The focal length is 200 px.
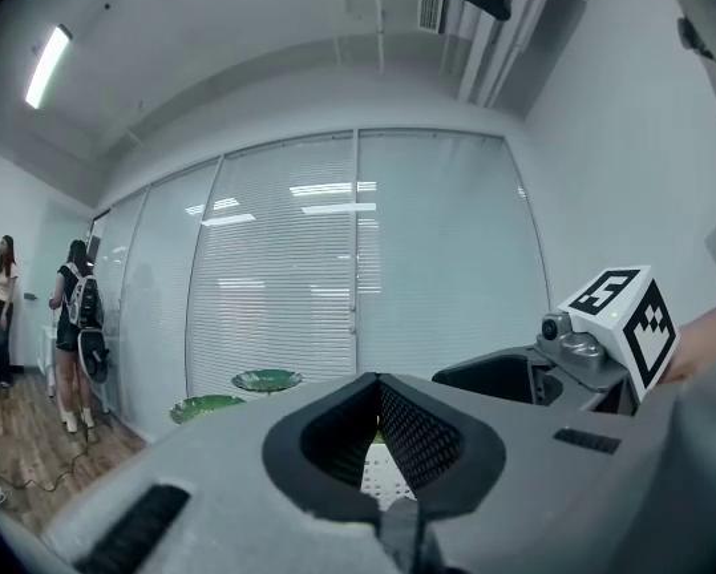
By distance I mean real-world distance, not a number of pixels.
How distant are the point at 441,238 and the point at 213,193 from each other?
1607 millimetres

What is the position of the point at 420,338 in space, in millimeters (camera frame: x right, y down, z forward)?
(296, 248, 917)

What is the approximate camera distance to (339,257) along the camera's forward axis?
1.030 m

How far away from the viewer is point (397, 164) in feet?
3.554

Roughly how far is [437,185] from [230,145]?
5.460ft

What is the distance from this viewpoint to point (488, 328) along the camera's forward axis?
875 mm

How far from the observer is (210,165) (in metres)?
1.306

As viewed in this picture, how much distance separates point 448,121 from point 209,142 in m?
2.046

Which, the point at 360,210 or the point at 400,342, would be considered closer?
the point at 400,342

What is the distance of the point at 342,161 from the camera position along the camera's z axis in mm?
1134

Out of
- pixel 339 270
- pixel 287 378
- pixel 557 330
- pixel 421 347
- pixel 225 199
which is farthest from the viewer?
pixel 225 199

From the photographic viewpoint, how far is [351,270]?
1.006m

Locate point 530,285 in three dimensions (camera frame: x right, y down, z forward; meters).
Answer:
(0.938, 0.000, 0.870)

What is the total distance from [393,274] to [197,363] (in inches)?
51.48

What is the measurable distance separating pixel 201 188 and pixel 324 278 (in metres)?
1.323

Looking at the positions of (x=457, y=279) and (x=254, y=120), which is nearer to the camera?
(x=457, y=279)

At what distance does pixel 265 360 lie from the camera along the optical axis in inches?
39.27

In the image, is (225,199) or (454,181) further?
(225,199)

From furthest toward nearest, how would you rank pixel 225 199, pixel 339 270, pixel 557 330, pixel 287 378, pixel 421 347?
1. pixel 225 199
2. pixel 339 270
3. pixel 421 347
4. pixel 287 378
5. pixel 557 330

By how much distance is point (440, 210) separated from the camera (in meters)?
1.004

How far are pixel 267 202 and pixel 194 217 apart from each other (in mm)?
652

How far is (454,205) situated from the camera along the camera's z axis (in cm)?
99.8

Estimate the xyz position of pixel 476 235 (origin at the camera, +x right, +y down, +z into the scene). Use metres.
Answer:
(0.639, -0.275, 0.955)
